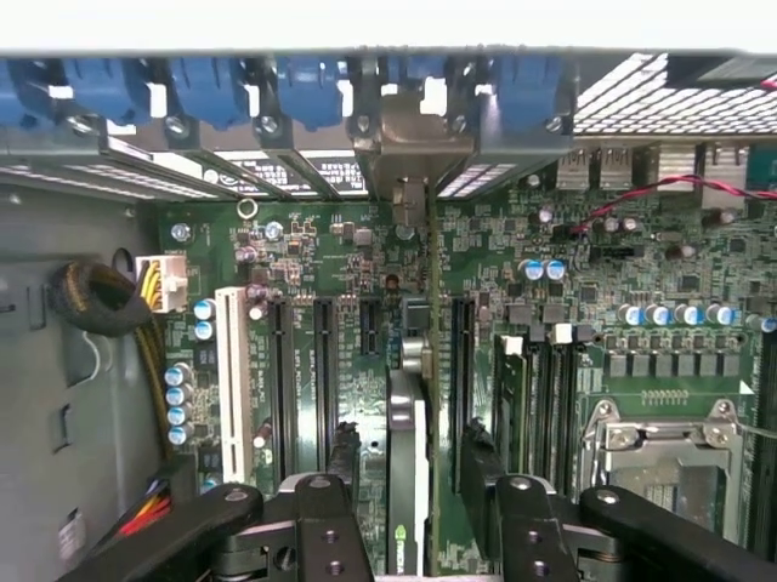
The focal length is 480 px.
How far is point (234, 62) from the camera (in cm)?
9.0
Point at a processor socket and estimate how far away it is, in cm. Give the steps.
Position in the image: (681, 463)
Edges: (580, 463), (741, 471)
Apparent size = sqrt((741 - 580)**2 + (471 - 463)**2) = 161 px
Real size ~ 7.7 cm
Distance from the camera = focal length * real size / apparent size = 480 * 7.7 / 161 = 23.0 cm
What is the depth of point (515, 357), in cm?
20.0
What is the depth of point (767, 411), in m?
0.221
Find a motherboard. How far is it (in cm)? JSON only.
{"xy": [600, 344], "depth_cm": 21.8}
